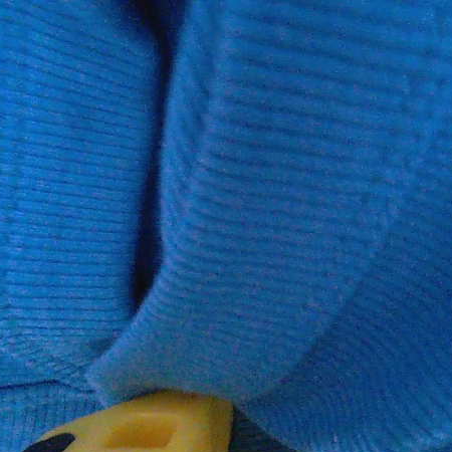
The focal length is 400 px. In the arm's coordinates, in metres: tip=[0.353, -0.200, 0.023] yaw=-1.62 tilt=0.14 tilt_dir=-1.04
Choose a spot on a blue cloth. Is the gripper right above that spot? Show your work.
Blue cloth: at (323, 215)
Going straight down, the gripper lands at: (286, 391)
Error right in the image ≈ 0.002 m
Error up in the image ≈ 0.051 m
Image right, in the arm's axes = (cos(yaw), sin(yaw)) = (cos(-1.62), sin(-1.62)) = (-0.049, -0.999)
Image up, in the arm's axes = (-sin(yaw), cos(yaw)) = (0.999, -0.049)
Move = error right · image right + error up · image up = 0.002 · (-0.049, -0.999) + 0.051 · (0.999, -0.049) = (0.051, -0.004) m
New position = tip + move = (0.353, -0.200) + (0.051, -0.004) = (0.404, -0.204) m
Distance to move = √(0.051² + (-0.004)²) = 0.051 m
Lined up (within 0.02 m)? 0.051 ≥ 0.02, so no
